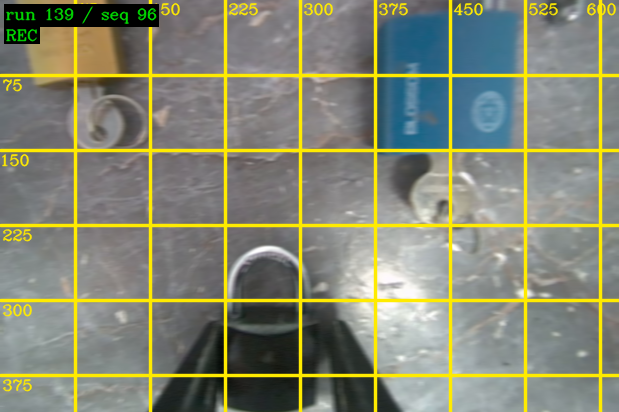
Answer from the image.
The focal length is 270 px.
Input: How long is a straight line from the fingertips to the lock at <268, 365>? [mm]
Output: 12
